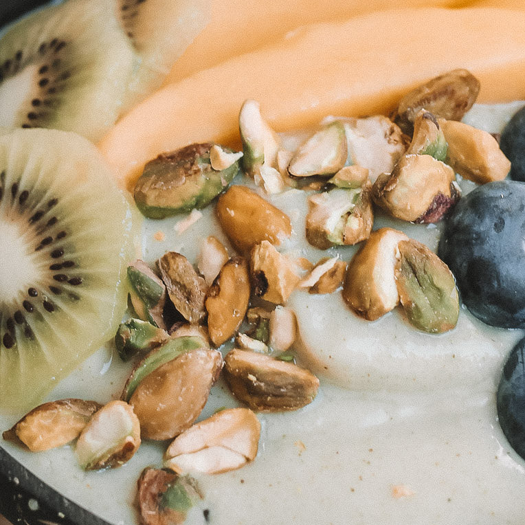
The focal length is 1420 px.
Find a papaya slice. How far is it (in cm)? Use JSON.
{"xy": [371, 73], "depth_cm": 21.5}
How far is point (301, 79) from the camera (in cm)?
21.4
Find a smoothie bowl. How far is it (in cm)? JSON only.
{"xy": [326, 242], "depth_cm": 20.2}
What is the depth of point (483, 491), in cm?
19.1
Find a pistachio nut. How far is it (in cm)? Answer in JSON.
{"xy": [181, 181], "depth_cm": 20.4}
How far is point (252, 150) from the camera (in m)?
0.207
